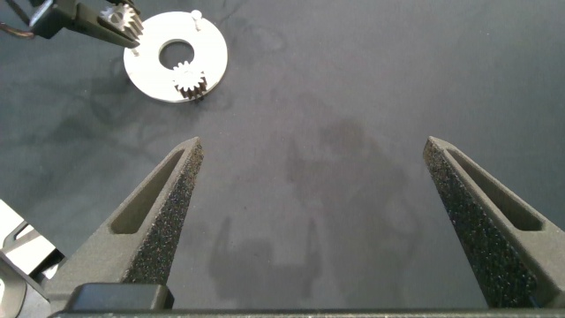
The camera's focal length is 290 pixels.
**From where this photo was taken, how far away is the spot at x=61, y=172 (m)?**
0.353 m

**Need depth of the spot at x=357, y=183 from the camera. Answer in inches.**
15.0 in

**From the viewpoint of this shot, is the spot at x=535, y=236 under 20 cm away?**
yes

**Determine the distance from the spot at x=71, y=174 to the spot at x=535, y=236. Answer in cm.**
43.3 cm

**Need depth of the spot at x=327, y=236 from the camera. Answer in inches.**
14.3 in

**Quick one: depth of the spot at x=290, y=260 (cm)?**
35.1 cm

